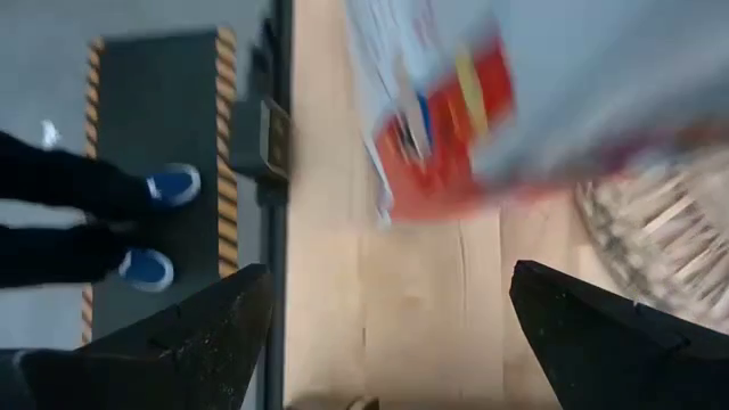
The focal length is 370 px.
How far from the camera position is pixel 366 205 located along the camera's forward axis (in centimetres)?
26.0

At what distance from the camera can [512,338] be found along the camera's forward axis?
0.798 feet

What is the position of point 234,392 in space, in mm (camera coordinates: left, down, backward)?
(28, 41, -80)

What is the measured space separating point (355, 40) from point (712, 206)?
0.265 meters

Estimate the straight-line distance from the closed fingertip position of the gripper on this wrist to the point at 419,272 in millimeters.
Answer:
149

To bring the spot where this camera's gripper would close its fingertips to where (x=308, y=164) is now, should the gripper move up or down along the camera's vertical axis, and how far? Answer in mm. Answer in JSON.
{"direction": "up", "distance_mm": 49}

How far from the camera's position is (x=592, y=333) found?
0.246 ft

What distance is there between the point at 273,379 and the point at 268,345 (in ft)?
0.077

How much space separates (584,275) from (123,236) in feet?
4.022

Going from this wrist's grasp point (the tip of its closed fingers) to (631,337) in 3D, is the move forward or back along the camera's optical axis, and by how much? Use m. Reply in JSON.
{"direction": "back", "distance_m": 0.043}

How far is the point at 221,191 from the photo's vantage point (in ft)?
3.619

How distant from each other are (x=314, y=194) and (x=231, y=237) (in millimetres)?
897

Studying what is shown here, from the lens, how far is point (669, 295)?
0.235m

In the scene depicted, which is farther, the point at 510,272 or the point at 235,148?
the point at 510,272

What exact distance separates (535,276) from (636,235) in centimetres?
20.0

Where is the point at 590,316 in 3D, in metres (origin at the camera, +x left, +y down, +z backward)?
(-0.047, 0.022, -0.076)

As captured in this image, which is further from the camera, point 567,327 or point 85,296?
point 85,296

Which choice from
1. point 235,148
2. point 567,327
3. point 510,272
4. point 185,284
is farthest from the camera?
point 185,284

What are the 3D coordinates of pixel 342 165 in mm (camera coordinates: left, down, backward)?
(13, -30, -264)

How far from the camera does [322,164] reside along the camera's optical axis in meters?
0.265

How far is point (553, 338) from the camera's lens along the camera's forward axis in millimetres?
88

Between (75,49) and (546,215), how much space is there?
59.95 inches

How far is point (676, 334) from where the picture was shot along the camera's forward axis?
6.3cm

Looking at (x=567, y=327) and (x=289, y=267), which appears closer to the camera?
(x=567, y=327)

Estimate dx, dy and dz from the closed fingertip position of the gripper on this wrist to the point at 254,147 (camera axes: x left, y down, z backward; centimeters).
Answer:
(7.3, -5.3, -10.6)

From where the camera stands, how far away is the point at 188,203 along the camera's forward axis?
1.109 m

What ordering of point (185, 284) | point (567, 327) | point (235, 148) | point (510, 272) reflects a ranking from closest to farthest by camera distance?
point (567, 327) < point (235, 148) < point (510, 272) < point (185, 284)
